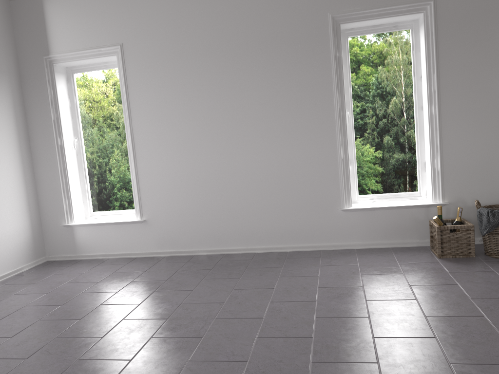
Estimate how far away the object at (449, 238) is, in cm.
345.5
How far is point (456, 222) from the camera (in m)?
3.513
